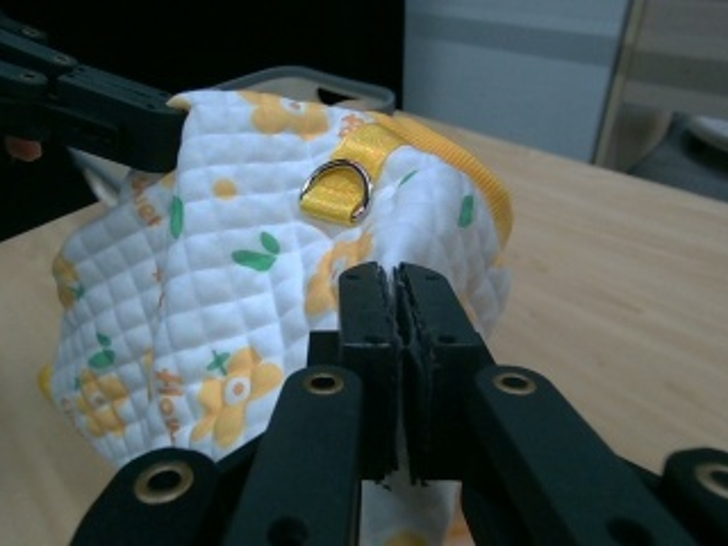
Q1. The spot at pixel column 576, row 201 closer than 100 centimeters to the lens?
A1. Yes.

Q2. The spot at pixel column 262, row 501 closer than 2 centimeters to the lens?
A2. No.

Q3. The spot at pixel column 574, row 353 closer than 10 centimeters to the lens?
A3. No.

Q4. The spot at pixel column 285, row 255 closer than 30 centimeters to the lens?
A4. Yes.

